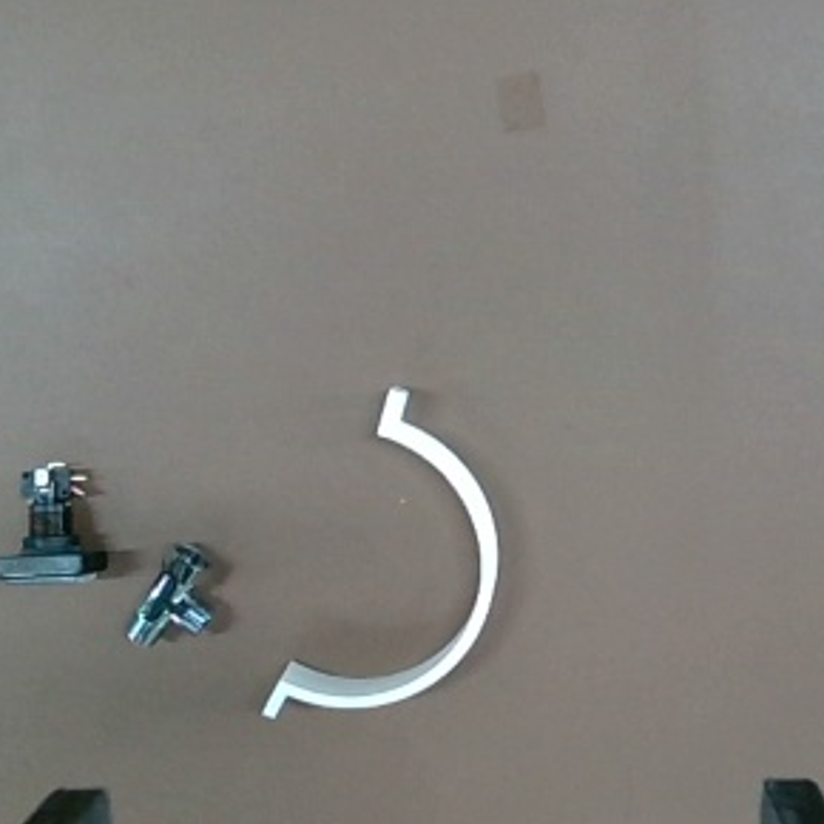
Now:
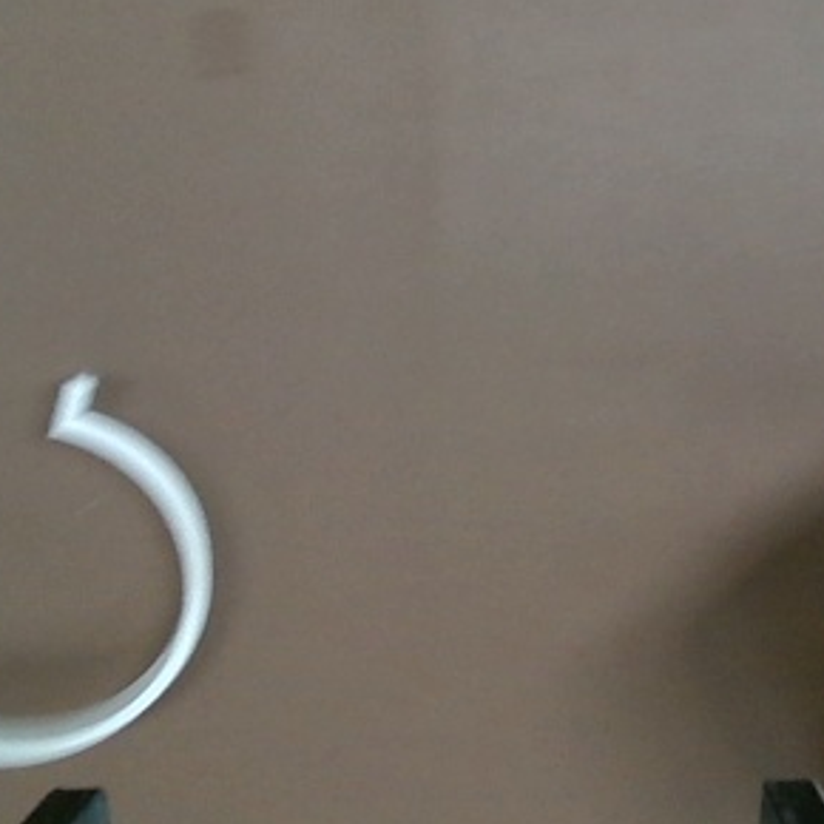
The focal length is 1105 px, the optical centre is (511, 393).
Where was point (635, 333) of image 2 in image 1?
out of view
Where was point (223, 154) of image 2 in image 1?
[521, 199]
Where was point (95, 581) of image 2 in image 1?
[407, 562]
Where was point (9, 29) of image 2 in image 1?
[353, 102]
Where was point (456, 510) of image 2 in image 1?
[725, 523]
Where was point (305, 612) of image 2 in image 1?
[583, 606]
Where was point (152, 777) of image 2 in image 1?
[448, 737]
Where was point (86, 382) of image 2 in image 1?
[404, 393]
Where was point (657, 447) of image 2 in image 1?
out of view
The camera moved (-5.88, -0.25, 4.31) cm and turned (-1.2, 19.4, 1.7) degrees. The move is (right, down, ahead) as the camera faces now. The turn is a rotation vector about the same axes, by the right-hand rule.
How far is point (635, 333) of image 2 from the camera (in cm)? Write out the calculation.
In image 1: out of view, so can't triangulate
Estimated depth ≈ 57.8 cm
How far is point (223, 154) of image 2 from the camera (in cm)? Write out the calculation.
In image 1: (521, 199)
Lens distortion: small
With the camera's turn undone = (521, 199) rotated by (1.2, -19.4, -1.7) degrees = (126, 168)
Disparity in x = 126 − 223 = -97 px
Pixels from centre = 126 − 511 = -385 px
Depth = (focal length × move right − pixels from centre × move ahead) ÷ disparity = (1105 × (-5.88) − (-385) × 4.31) ÷ (-97) = (-6497.4 − (-1659.35)) ÷ (-97) = -4838.05 ÷ (-97) = 49.9 cm
